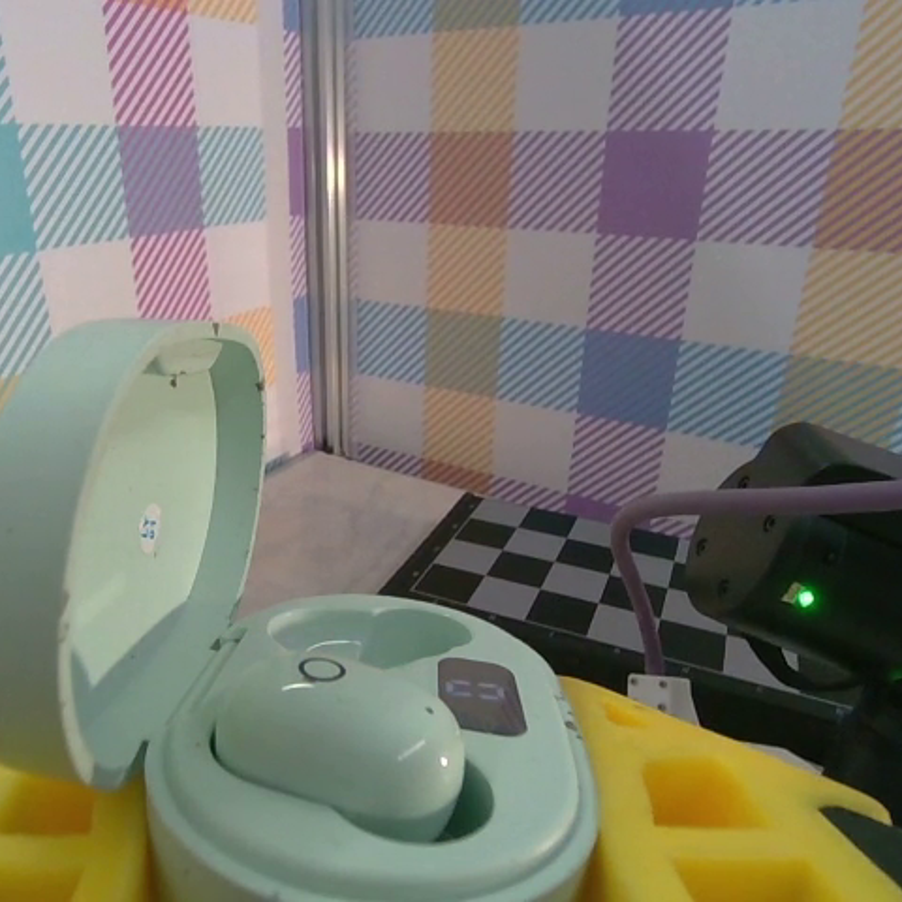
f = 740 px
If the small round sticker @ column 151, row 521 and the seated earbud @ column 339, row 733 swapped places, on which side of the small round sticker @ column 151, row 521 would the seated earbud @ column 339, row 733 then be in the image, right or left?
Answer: left
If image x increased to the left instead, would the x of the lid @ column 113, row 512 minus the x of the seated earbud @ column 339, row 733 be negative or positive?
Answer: positive
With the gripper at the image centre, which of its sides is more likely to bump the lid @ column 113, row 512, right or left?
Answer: left
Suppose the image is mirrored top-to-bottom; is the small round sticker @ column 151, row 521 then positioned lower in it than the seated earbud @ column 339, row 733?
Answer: yes
